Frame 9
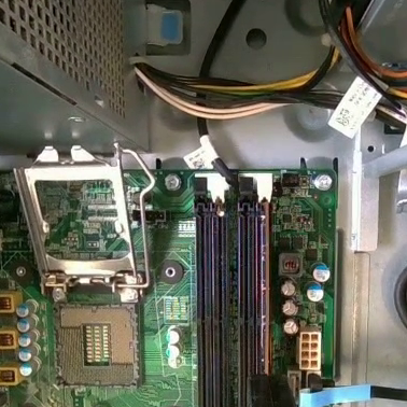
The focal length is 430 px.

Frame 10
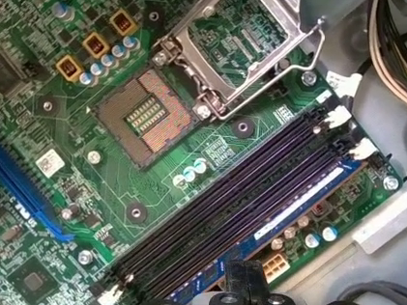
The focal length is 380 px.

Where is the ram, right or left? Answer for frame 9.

right

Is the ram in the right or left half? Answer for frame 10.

right

